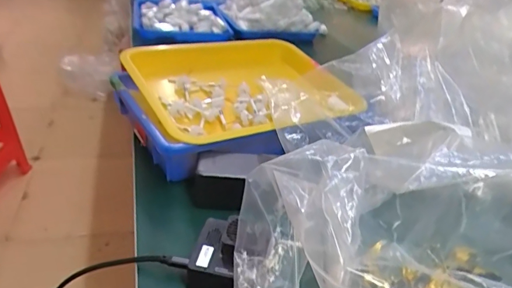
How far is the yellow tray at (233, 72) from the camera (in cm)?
65.2
